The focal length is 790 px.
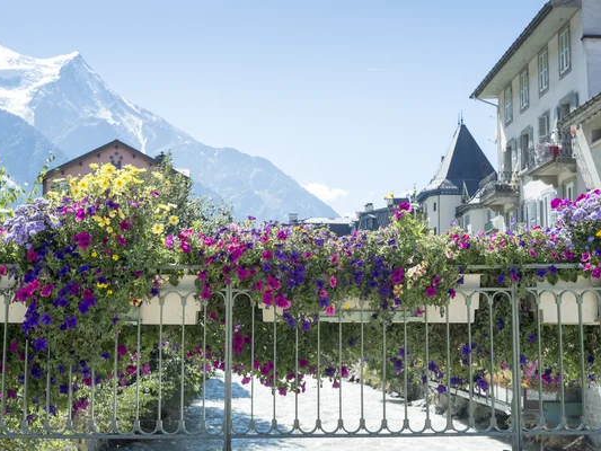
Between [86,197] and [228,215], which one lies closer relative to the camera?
[86,197]

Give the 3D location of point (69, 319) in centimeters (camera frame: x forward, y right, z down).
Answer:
(511, -151, 61)

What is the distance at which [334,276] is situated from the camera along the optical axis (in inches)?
209

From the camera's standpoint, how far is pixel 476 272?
5.63 metres

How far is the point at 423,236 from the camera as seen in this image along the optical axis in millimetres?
5491

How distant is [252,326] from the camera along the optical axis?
559cm

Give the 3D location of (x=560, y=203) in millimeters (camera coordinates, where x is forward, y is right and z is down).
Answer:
(5672, 1872, -158)

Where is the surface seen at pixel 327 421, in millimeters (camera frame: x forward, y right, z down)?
(26216, 901, 6522)

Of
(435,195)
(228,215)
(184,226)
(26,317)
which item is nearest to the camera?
(26,317)

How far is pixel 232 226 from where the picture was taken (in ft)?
17.8

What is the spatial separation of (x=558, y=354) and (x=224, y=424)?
2.49 metres

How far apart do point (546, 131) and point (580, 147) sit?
3.91m

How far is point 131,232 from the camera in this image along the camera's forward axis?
532 cm

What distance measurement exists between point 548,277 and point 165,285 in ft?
8.70

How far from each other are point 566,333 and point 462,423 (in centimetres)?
1907

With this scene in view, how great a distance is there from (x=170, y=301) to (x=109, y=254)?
54cm

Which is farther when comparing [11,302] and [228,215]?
[228,215]

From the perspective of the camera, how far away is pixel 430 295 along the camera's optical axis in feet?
17.4

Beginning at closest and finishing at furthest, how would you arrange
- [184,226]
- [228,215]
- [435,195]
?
[184,226] < [228,215] < [435,195]

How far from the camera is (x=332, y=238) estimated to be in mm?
5480

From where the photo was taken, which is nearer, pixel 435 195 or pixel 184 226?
pixel 184 226

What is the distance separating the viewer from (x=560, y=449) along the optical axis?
60.8 feet

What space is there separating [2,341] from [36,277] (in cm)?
76
